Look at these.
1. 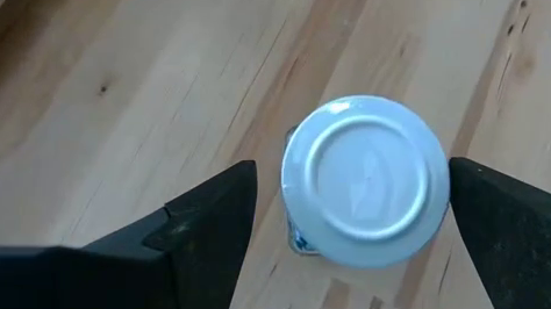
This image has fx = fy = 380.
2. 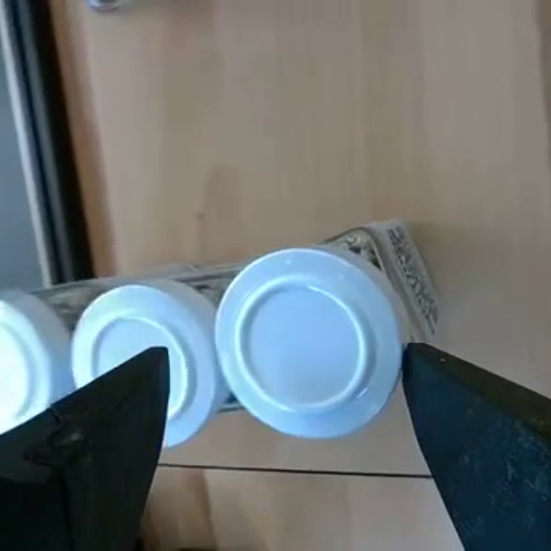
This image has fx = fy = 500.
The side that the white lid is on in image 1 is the right.
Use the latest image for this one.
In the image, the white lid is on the left.
